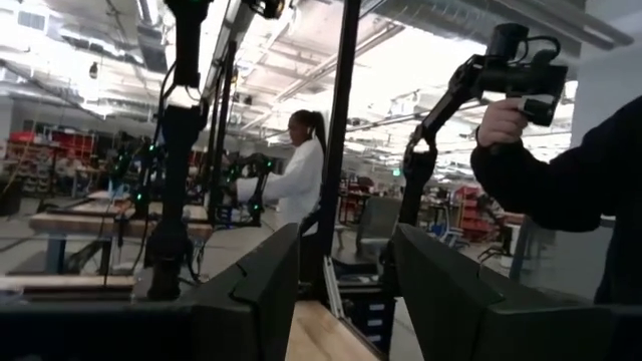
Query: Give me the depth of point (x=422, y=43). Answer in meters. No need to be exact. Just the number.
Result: 3.6
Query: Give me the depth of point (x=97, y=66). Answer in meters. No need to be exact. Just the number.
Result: 4.6
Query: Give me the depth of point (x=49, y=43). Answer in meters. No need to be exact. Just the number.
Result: 4.3
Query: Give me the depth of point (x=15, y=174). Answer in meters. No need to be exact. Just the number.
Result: 4.3
